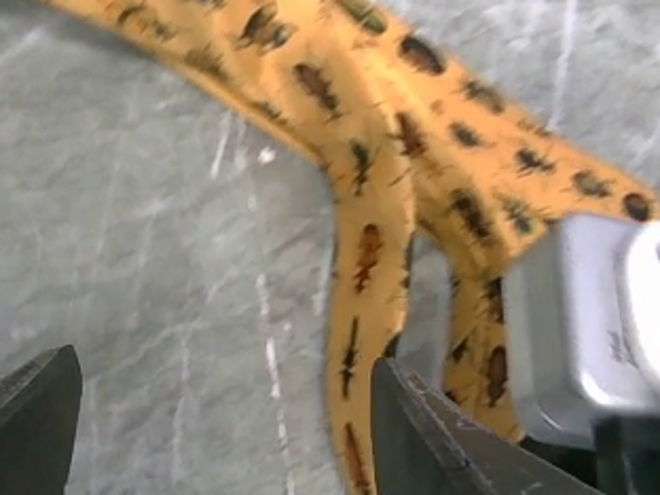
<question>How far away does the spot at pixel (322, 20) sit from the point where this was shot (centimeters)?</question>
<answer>Approximately 26.1 centimeters</answer>
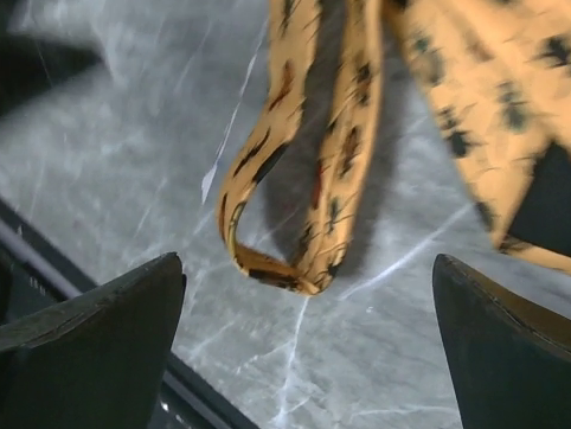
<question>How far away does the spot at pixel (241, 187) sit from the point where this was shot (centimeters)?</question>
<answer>Approximately 20.5 centimeters</answer>
